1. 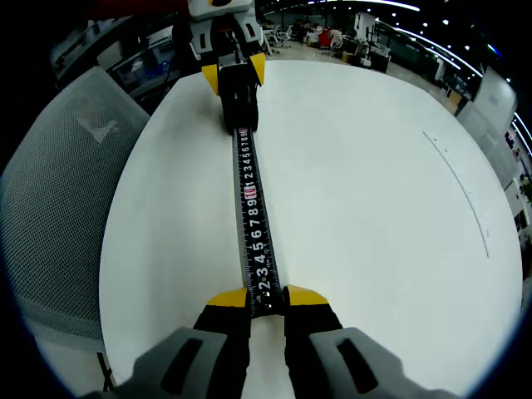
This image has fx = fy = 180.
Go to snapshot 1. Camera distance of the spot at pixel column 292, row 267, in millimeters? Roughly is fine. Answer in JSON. {"estimate_mm": 137}
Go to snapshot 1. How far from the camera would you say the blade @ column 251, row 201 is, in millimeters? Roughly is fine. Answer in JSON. {"estimate_mm": 156}
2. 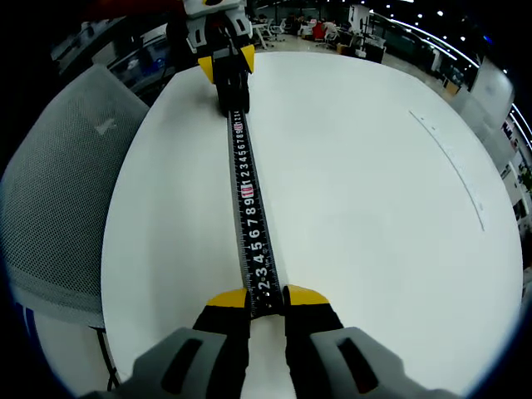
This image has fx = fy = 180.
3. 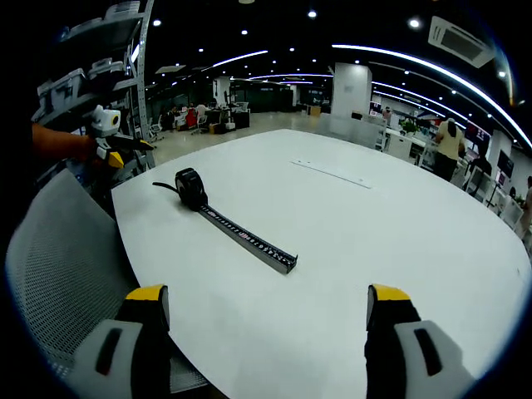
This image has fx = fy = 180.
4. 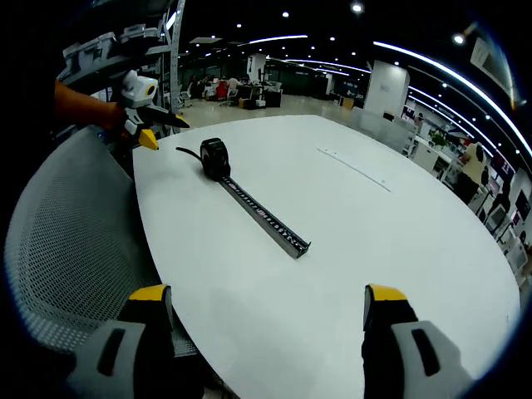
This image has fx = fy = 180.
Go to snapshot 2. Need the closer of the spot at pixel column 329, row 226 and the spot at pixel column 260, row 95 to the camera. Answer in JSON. {"estimate": "spot at pixel column 329, row 226"}
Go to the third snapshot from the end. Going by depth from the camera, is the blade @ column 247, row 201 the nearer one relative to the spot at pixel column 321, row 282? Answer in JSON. {"estimate": false}
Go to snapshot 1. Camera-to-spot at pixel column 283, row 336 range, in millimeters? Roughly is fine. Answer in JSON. {"estimate_mm": 107}
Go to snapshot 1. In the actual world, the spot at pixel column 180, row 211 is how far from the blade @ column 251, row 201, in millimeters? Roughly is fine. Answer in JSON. {"estimate_mm": 77}
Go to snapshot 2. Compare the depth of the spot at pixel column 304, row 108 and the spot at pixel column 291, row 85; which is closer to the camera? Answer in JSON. {"estimate": "spot at pixel column 304, row 108"}
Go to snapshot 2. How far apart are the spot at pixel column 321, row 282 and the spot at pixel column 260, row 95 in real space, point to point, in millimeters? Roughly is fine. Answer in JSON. {"estimate_mm": 297}
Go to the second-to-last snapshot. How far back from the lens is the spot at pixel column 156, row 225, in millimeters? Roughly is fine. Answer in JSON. {"estimate_mm": 335}
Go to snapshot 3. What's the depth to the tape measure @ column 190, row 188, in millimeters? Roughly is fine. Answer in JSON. {"estimate_mm": 354}
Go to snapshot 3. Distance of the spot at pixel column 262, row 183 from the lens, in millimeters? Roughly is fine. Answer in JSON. {"estimate_mm": 491}
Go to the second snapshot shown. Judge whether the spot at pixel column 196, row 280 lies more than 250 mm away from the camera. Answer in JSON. {"estimate": false}
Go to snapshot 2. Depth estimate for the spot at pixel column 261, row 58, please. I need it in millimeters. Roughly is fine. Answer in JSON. {"estimate_mm": 404}
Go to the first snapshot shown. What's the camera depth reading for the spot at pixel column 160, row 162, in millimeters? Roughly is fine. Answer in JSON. {"estimate_mm": 205}
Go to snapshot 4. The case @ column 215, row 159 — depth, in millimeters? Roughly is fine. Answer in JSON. {"estimate_mm": 360}
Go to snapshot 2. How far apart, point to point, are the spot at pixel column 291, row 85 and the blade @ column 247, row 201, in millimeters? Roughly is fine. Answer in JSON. {"estimate_mm": 277}
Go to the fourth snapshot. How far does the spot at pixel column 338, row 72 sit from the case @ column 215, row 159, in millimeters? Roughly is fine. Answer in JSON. {"estimate_mm": 7227}
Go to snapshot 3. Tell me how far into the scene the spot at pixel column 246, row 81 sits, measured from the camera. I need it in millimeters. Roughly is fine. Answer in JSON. {"estimate_mm": 5249}
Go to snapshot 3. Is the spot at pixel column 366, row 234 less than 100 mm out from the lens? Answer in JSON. {"estimate": false}
